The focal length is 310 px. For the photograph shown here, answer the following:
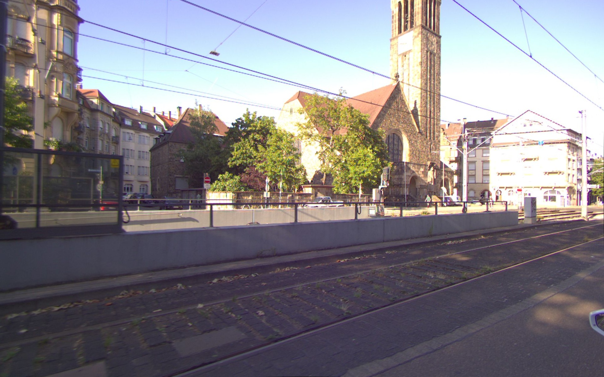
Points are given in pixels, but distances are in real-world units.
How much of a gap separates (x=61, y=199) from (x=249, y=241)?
312 cm

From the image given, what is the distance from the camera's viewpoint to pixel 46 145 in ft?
14.2

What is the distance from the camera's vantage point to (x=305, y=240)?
7173 mm

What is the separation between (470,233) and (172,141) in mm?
45903

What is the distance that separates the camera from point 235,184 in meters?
32.8

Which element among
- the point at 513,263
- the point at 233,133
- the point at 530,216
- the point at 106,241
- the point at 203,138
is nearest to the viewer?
the point at 106,241

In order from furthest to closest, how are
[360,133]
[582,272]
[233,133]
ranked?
1. [360,133]
2. [233,133]
3. [582,272]

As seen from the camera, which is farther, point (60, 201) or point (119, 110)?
point (119, 110)

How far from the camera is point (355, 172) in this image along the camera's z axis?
32483 millimetres

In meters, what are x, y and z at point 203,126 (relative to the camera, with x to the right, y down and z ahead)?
(-14.98, -9.25, 46.09)

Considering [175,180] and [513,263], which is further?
[175,180]

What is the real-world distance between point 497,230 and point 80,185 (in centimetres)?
1294

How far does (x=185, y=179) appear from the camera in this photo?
4893 cm

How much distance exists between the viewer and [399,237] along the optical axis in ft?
28.6

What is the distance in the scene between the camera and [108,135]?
204 ft

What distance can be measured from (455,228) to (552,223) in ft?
23.9

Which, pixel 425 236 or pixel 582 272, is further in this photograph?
pixel 425 236

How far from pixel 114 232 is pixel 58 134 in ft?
94.1

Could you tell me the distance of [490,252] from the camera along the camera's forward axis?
750cm

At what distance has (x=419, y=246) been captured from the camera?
818 cm

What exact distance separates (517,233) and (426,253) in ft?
19.5

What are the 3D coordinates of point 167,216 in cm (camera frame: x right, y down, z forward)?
(-564, 102, 1280)

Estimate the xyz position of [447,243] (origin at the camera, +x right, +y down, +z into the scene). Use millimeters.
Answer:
(4000, 1414, 8673)
